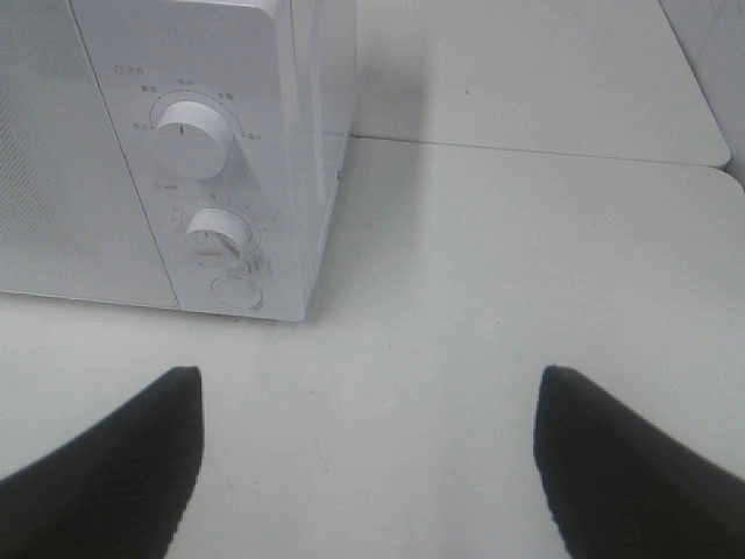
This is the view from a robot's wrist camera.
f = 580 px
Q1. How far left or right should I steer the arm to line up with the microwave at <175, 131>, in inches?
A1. From here, 3.6 in left.

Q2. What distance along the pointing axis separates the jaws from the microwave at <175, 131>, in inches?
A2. Around 7.4 in forward.

